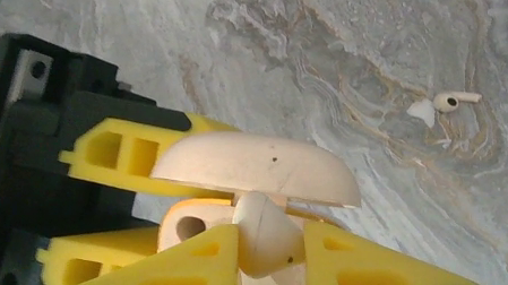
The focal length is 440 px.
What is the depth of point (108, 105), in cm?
13.3
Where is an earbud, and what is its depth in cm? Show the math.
Pixel: (445, 102)
Endpoints: (432, 102), (478, 102)
Apparent size = 478 - 432 = 46 px
Physical size ≈ 3.3 cm
Depth = focal length × physical size / apparent size = 440 × 3.3 / 46 = 31.6 cm
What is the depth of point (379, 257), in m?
0.07
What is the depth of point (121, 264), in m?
0.12
